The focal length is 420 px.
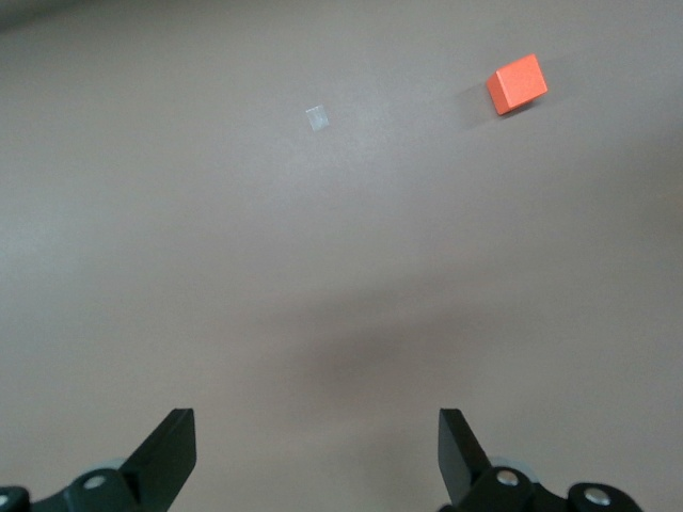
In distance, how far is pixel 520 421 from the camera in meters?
0.611

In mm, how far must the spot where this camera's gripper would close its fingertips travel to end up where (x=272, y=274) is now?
450

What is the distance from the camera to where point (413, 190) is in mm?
573

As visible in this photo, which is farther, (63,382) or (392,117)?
(63,382)

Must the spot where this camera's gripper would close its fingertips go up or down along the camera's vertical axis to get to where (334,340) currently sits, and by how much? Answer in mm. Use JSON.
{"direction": "down", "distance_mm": 56}

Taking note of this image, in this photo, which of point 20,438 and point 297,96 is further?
point 20,438

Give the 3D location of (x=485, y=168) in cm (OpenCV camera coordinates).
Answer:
(19.1, -12.7, 56.3)

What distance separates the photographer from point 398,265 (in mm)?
589

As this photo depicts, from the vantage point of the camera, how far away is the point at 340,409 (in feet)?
2.052

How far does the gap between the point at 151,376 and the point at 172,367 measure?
3.8 centimetres

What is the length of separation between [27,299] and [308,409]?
0.466m

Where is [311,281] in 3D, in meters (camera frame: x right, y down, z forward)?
(-0.049, 0.029, 0.600)

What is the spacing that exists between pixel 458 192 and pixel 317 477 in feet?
1.585

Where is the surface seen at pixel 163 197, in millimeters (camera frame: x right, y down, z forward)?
(-262, -91, 596)

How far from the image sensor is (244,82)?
1.855 ft

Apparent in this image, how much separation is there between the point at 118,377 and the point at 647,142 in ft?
2.733

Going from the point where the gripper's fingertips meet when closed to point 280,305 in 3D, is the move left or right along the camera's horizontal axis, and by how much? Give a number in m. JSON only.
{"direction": "left", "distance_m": 0.085}

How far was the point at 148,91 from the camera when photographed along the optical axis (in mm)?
575

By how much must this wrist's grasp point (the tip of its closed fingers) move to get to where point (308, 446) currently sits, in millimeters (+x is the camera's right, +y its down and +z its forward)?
(-45, 225, 473)

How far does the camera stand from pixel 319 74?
55.8cm

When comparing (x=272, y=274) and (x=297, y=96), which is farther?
(x=272, y=274)

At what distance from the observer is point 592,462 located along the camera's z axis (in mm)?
614

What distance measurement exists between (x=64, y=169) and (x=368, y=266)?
0.465 metres

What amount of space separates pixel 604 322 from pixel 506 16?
43.9 cm

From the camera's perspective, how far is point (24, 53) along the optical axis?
57.8 centimetres
